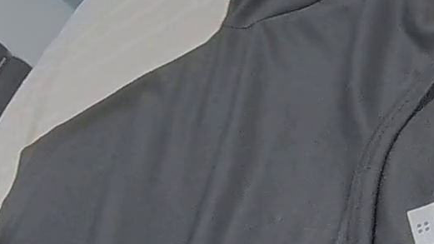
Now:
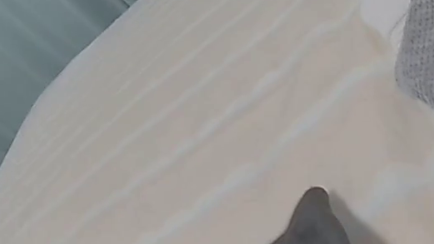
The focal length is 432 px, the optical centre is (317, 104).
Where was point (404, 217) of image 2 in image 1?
out of view
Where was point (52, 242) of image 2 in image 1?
out of view
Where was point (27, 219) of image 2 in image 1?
out of view
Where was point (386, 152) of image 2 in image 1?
out of view
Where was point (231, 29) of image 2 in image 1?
out of view
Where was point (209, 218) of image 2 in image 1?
out of view
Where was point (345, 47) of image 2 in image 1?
out of view
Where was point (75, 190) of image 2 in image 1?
out of view
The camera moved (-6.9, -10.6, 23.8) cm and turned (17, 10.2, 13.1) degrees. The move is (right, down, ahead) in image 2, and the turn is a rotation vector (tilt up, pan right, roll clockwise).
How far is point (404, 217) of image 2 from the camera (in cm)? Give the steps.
Match in image 1: out of view, so can't triangulate
Depth ≈ 16.5 cm
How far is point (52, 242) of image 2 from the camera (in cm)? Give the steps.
Match in image 1: out of view, so can't triangulate
Depth ≈ 37.3 cm
